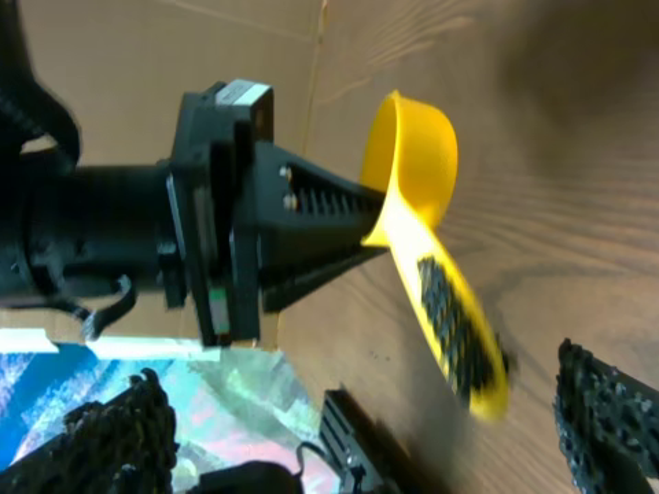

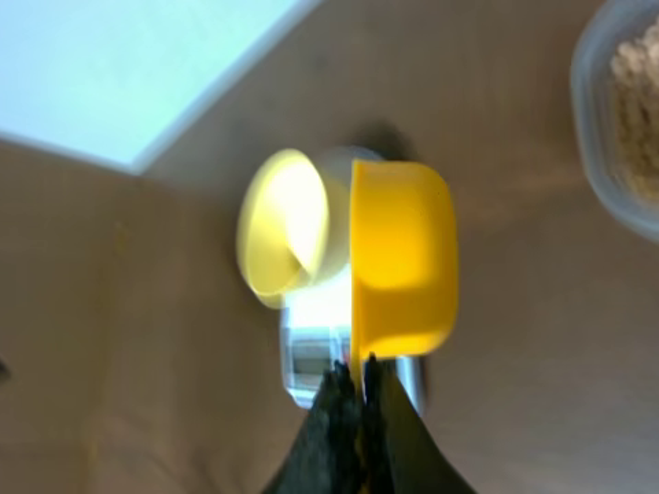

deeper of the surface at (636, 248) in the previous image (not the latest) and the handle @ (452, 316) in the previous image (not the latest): surface at (636, 248) in the previous image (not the latest)
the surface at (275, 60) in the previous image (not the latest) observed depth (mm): 818
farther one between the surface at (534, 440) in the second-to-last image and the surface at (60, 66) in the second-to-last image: surface at (60, 66) in the second-to-last image
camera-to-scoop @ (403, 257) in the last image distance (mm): 101
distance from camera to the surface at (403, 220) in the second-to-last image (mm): 146
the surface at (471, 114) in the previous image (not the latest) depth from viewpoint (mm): 351
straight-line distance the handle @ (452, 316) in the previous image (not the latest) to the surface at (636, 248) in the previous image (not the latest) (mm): 161
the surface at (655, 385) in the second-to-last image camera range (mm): 193
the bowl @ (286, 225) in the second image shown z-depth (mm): 410
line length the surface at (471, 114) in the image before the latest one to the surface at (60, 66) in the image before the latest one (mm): 676
